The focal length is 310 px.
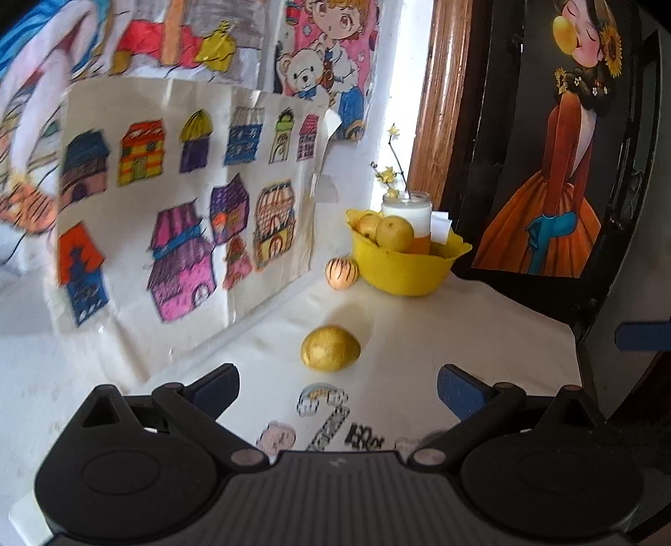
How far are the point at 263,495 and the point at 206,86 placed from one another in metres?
0.28

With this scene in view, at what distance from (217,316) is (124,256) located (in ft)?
0.45

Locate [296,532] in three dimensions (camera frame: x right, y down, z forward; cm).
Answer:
(-0.7, 3.8, 3.8)

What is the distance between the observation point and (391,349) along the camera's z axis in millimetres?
407

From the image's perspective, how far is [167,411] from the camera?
7.6cm

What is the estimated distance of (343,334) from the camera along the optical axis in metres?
0.34

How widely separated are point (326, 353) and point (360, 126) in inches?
14.88

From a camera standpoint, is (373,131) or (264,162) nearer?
(264,162)

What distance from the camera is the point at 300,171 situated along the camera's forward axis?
15.06 inches

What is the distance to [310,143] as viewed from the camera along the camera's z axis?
0.38m

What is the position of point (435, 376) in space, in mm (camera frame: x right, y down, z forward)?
(124, 108, 371)

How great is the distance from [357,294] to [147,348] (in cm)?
33.6

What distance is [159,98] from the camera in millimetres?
170

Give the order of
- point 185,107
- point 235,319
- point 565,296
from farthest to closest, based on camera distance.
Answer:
point 565,296 > point 235,319 > point 185,107

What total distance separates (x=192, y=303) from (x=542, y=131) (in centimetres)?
94.7

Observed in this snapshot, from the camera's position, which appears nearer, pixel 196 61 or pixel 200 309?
pixel 196 61

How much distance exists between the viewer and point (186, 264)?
27.4 centimetres

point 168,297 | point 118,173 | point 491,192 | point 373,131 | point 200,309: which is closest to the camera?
point 118,173

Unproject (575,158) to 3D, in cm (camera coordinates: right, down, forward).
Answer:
(76.2, -42.3, 71.1)

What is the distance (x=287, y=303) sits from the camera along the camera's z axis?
0.46m

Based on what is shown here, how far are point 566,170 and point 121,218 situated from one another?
1.09 metres

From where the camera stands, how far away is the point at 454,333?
452mm
